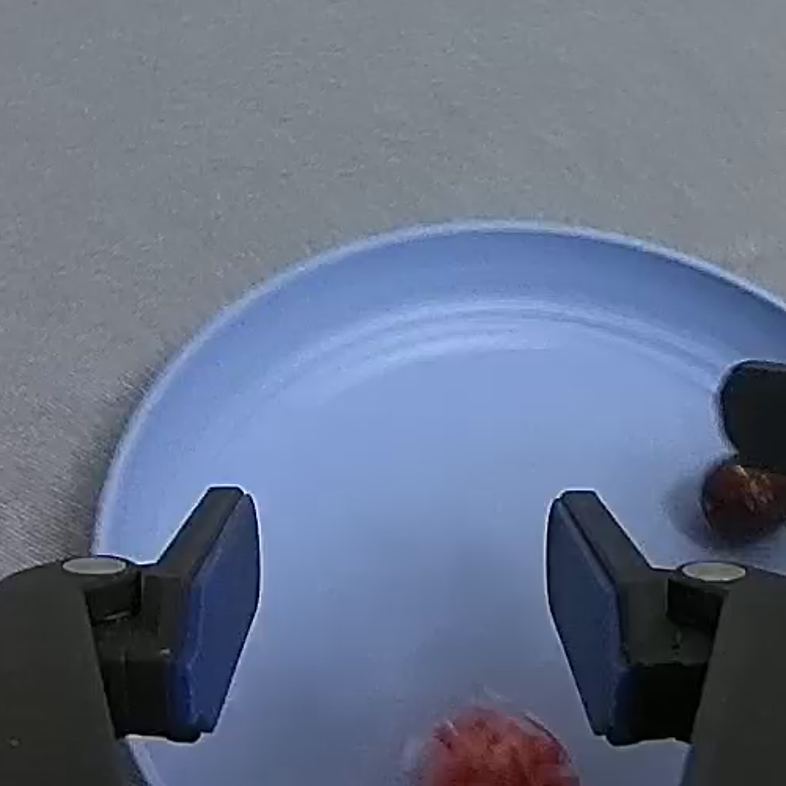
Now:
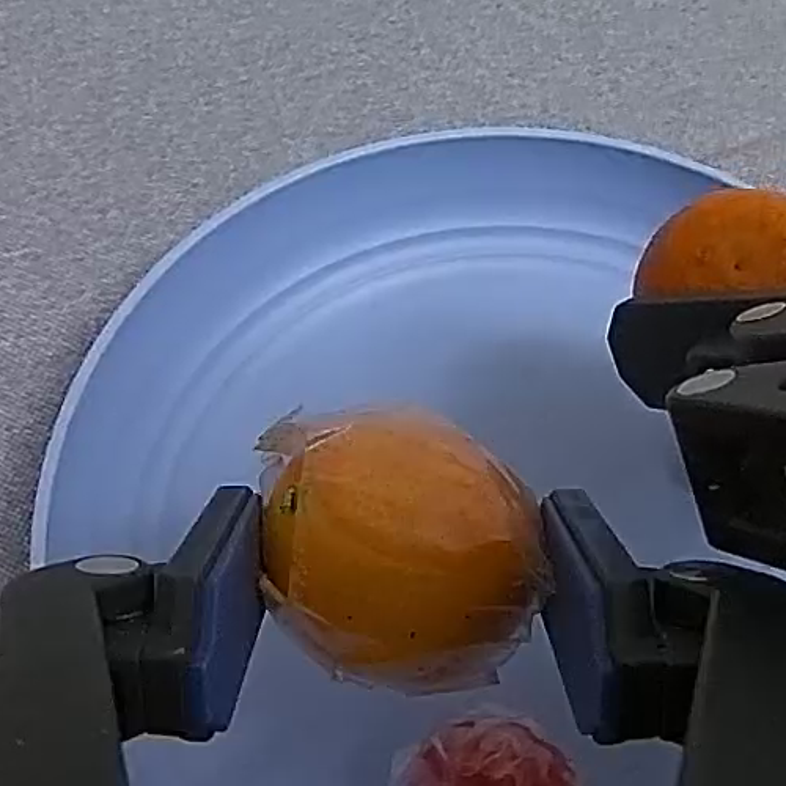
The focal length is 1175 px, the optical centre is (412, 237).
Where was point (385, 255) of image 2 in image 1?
[413, 324]
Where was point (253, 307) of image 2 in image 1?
[294, 358]
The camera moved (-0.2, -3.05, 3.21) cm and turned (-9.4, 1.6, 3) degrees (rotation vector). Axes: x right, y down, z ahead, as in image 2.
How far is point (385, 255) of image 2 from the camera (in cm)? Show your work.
Match in image 1: (413, 324)
Lens distortion: small
Without the rotation = (413, 324) rotated by (9.4, -1.6, -3) degrees = (380, 132)
Shift in y = 132 − 255 = -123 px
Pixels from centre = 132 − 237 = -105 px
Depth = (focal length × move down − pixels from centre × move ahead) ÷ shift = (1175 × (-3.05) − (-105) × 3.21) ÷ (-123) = (-3583.75 − (-337.05)) ÷ (-123) = -3246.7 ÷ (-123) = 26.4 cm
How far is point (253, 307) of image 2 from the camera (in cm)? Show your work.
Match in image 1: (294, 358)
Lens distortion: small
Without the rotation = (294, 358) rotated by (9.4, -1.6, -3) degrees = (263, 172)
Shift in y = 172 − 307 = -135 px
Pixels from centre = 172 − 237 = -65 px
Depth = (focal length × move down − pixels from centre × move ahead) ÷ shift = (1175 × (-3.05) − (-65) × 3.21) ÷ (-135) = (-3583.75 − (-208.65)) ÷ (-135) = -3375.1 ÷ (-135) = 25.0 cm
